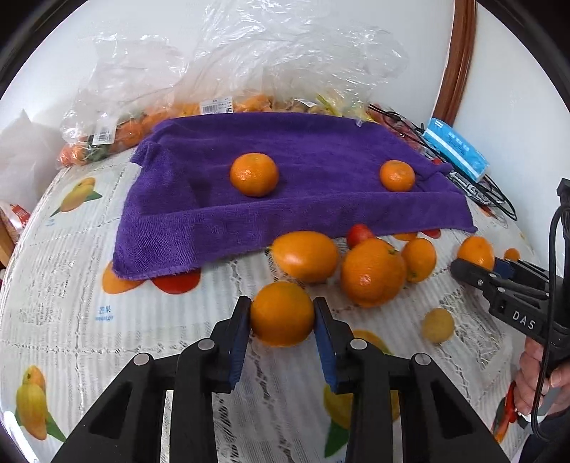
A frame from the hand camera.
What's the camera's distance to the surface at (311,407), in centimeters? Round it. ~9 centimeters
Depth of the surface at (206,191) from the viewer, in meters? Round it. ~0.18 meters
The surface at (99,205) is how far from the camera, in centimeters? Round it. ~17 centimeters
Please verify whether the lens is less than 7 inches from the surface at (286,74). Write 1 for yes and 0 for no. 0
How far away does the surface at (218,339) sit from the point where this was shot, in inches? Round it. ~3 inches
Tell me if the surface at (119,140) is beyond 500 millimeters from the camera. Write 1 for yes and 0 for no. 0
